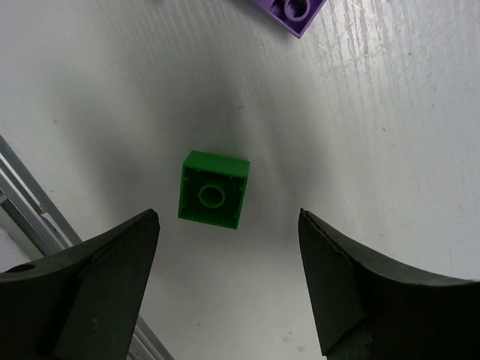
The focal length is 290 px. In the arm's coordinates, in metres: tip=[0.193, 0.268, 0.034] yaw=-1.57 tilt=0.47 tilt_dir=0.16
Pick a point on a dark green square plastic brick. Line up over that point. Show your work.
Dark green square plastic brick: pixel (214, 179)
Spot straight below the gripper: (228, 215)
Gap right in the picture ≈ -0.007 m
Gap up in the picture ≈ 0.018 m
Picture right, in the arm's axes = (cos(yaw), sin(yaw)) = (cos(-1.57), sin(-1.57)) = (0.001, -1.000)
Picture up, in the arm's axes = (-sin(yaw), cos(yaw)) = (1.000, 0.001)
Move = gap right × picture right + gap up × picture up = -0.007 × (0.001, -1.000) + 0.018 × (1.000, 0.001) = (0.018, 0.007) m
New position = tip + move = (0.193, 0.268) + (0.018, 0.007) = (0.211, 0.275) m
Distance to move = √(0.018² + 0.007²) = 0.019 m
Lined up to begin with (within 0.02 m)? 0.019 < 0.02, so yes
